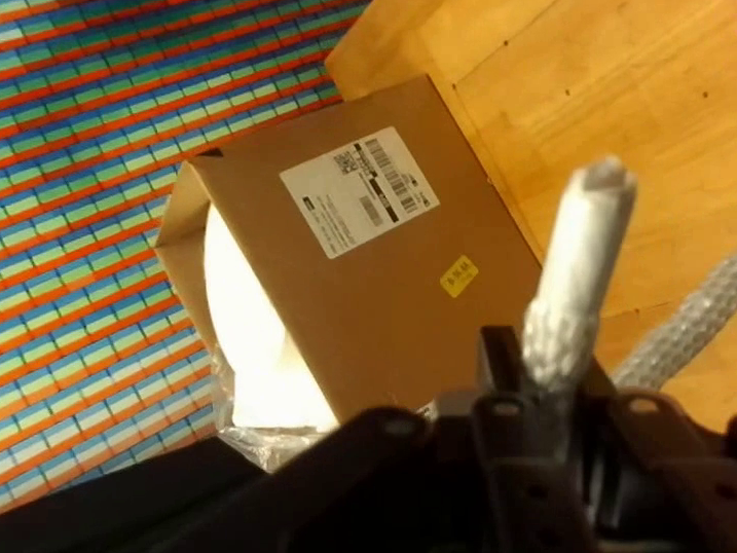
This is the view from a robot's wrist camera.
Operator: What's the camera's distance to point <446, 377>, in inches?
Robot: 30.0 inches.
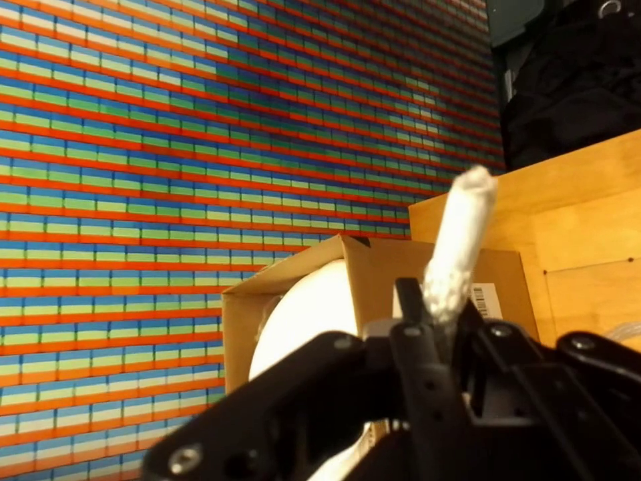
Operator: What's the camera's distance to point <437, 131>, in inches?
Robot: 51.0 inches.
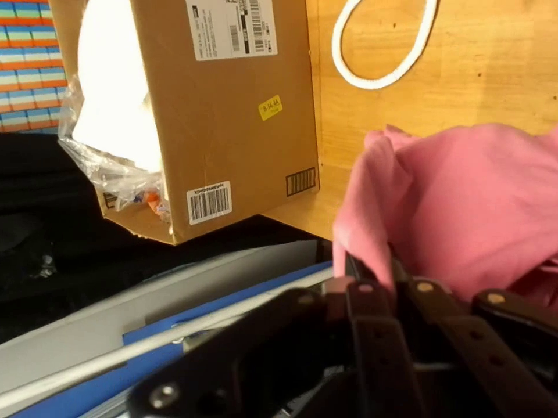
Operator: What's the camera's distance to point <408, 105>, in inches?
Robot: 24.4 inches.
